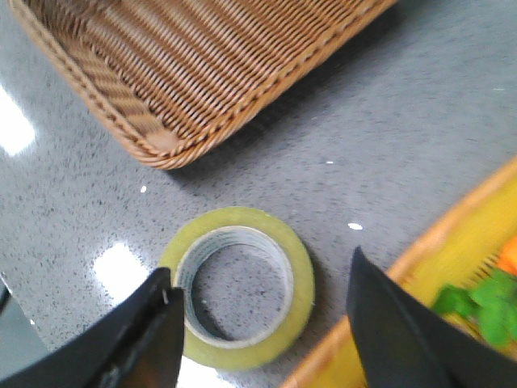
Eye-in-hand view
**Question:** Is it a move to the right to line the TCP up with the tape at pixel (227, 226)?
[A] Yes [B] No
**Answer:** B

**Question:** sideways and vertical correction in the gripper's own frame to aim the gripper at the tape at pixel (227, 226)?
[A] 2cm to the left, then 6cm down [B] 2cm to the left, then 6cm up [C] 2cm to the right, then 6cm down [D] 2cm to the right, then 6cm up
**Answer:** A

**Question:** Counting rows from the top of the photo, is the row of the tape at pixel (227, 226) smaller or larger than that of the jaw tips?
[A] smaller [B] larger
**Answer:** A

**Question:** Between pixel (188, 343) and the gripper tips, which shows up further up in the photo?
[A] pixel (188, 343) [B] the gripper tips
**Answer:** B

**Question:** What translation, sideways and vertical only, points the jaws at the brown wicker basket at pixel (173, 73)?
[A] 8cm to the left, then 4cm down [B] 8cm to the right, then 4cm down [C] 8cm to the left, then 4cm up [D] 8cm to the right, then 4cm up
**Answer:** C

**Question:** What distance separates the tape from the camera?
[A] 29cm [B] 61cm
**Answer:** A

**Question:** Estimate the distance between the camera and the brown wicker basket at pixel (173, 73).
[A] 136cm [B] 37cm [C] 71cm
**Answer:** B

